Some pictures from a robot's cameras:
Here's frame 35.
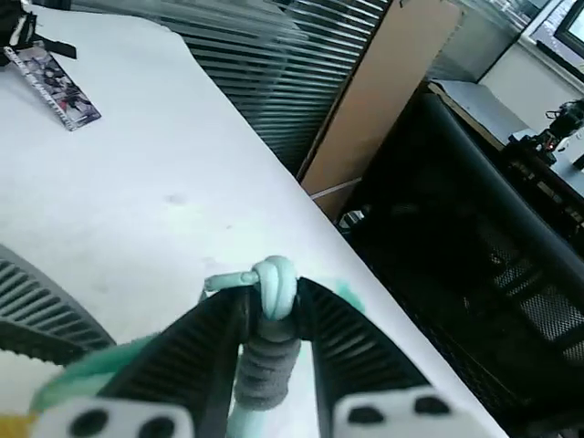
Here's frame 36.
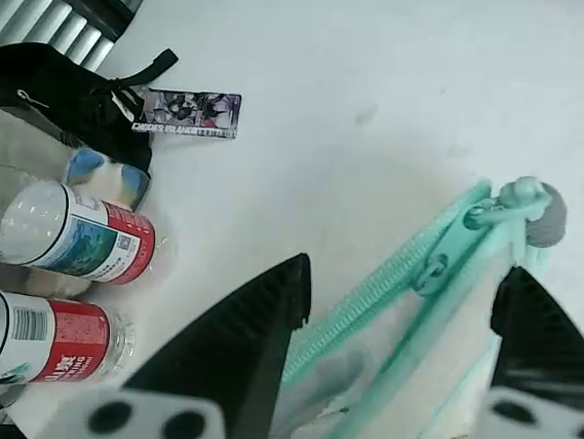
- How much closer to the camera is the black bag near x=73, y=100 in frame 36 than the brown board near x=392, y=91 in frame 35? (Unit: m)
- 0.77 m.
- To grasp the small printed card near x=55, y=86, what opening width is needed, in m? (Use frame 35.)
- Approximately 0.04 m.
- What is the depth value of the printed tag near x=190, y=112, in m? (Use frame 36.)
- Approximately 0.49 m.
